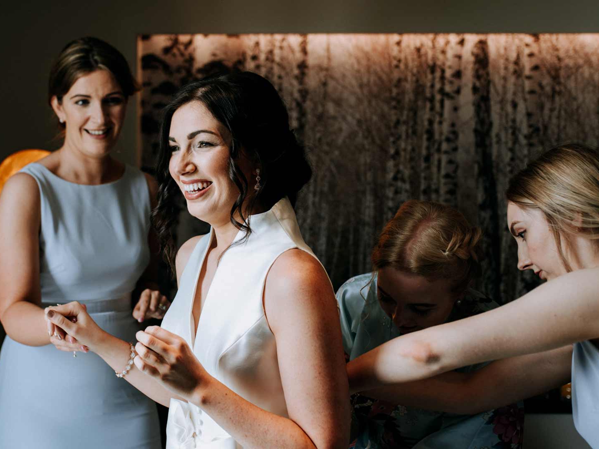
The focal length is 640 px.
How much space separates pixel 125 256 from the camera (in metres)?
2.09

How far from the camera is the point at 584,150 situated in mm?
1330

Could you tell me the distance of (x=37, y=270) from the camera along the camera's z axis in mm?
1907

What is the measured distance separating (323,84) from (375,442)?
2438 mm

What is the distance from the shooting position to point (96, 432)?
198 centimetres

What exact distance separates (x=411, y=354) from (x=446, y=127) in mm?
2658

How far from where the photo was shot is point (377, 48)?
12.0 ft

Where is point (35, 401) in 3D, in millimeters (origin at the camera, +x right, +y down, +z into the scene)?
(-803, 540, 1960)

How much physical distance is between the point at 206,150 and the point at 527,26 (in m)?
2.95

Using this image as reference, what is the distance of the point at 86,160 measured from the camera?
82.8 inches

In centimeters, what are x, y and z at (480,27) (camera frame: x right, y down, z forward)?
(104, -113, 364)

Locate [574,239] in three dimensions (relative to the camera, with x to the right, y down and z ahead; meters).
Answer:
(0.57, 0.03, 1.32)

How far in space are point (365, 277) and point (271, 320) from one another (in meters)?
0.85

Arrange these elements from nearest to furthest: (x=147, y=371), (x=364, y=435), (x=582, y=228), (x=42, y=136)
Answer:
(x=147, y=371) → (x=582, y=228) → (x=364, y=435) → (x=42, y=136)

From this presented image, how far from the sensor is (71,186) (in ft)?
6.76

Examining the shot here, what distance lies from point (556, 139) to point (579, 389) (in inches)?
104

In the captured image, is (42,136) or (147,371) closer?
(147,371)

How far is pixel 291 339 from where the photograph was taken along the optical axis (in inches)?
44.6

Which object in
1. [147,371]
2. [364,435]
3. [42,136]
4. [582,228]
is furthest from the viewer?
[42,136]

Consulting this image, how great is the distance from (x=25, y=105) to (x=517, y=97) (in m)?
2.76

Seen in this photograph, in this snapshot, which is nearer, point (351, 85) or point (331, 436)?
point (331, 436)

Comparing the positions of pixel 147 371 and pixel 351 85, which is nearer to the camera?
pixel 147 371

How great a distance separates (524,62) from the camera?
3.65 m
